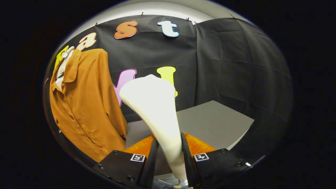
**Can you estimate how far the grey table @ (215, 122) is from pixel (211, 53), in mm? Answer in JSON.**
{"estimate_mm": 852}

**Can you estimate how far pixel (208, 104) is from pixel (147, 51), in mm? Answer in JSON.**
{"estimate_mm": 643}

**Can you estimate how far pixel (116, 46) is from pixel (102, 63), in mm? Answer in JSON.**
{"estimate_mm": 492}

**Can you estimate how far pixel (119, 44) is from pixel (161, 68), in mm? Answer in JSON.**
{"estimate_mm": 454}

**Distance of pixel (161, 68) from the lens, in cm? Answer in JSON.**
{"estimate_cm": 70.5}

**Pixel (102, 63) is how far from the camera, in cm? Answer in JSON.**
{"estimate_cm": 18.1}

